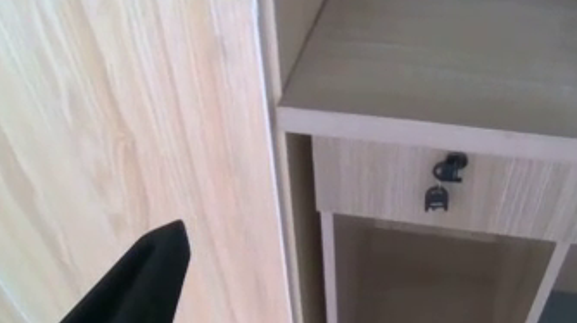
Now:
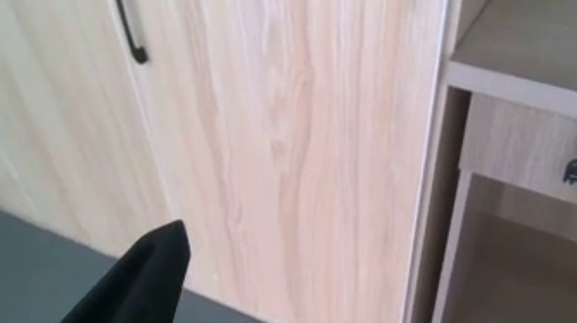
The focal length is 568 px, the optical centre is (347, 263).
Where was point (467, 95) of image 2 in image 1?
[307, 139]
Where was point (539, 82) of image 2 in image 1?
[378, 115]
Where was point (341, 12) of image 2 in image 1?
[145, 70]
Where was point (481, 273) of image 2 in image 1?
[370, 291]
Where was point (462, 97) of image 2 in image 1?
[302, 141]
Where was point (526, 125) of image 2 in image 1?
[374, 159]
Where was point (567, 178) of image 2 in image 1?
[428, 206]
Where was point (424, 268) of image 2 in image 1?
[307, 311]
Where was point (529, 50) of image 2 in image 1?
[362, 80]
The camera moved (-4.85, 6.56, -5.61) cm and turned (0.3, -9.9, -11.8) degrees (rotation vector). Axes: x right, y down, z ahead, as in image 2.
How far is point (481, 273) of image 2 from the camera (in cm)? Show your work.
Match in image 1: (370, 291)
Lens distortion: small
Corrected for the turn = (370, 291) rotated by (-0.3, 9.9, 11.8) degrees = (463, 309)
Shift in y = 309 − 273 = 36 px
Pixels from centre = 309 − 263 = 46 px
Depth = (focal length × move down − pixels from centre × move ahead) / shift = (568 × 6.56 − 46 × (-5.61)) / 36 = (3726.08 − (-258.06)) / 36 = 3984.14 / 36 = 110.7 cm
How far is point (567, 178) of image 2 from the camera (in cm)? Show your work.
Match in image 1: (428, 206)
Lens distortion: small
Corrected for the turn = (428, 206) rotated by (-0.3, 9.9, 11.8) degrees = (541, 236)
Shift in y = 236 − 178 = 58 px
Pixels from centre = 236 − 263 = -27 px
Depth = (focal length × move down − pixels from centre × move ahead) / shift = (568 × 6.56 − (-27) × (-5.61)) / 58 = (3726.08 − 151.47) / 58 = 3574.61 / 58 = 61.6 cm
